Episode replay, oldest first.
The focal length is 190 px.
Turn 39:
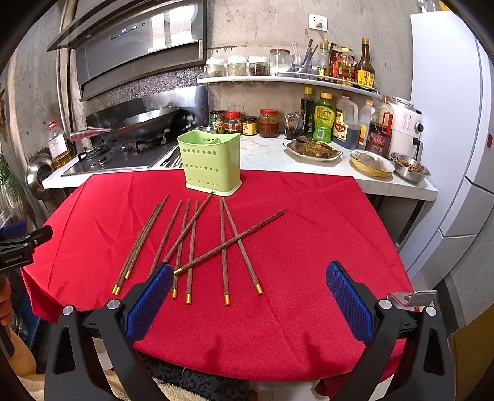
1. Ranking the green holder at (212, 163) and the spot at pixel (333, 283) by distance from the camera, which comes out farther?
green holder at (212, 163)
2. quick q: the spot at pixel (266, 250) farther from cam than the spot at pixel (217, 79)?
no
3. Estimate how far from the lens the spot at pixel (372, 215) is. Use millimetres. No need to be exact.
388
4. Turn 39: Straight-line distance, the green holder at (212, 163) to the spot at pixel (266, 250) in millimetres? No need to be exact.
224
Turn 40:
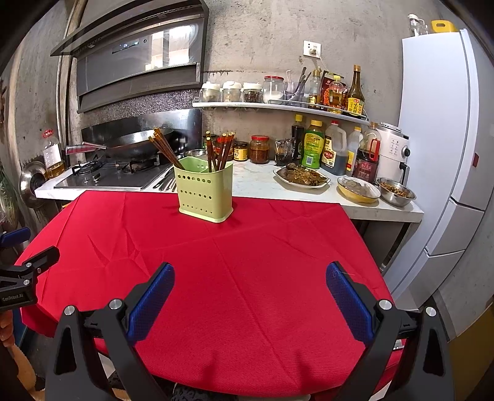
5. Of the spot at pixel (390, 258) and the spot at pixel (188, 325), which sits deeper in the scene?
spot at pixel (390, 258)
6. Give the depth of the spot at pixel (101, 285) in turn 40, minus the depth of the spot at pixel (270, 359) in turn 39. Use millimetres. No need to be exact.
87
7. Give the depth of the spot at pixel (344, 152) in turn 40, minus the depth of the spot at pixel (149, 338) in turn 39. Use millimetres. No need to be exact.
603
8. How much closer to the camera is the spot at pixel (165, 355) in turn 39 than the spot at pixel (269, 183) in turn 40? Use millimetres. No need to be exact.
527
